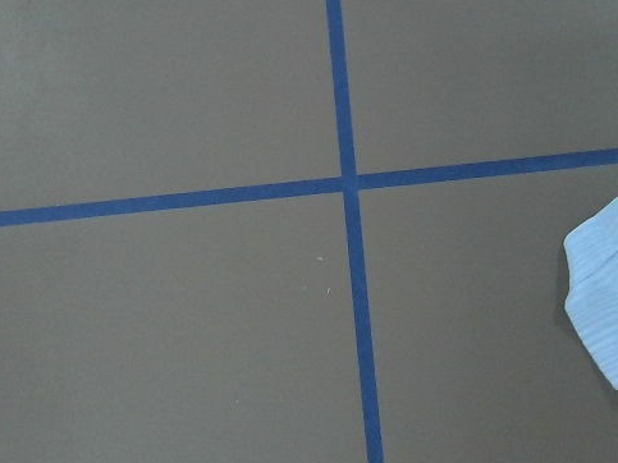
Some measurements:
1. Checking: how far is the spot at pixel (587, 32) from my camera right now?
Maybe 38.3 cm.
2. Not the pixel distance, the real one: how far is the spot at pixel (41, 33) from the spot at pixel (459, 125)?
Estimated: 29.1 cm.
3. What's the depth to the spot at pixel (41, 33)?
Its depth is about 40.5 cm.
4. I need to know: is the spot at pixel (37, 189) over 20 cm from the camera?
Yep.
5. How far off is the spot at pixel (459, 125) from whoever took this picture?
Close to 38.4 cm.
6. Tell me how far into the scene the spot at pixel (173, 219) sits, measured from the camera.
The camera is 39.2 cm from the spot at pixel (173, 219).
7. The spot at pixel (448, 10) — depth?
The camera is 38.9 cm from the spot at pixel (448, 10).
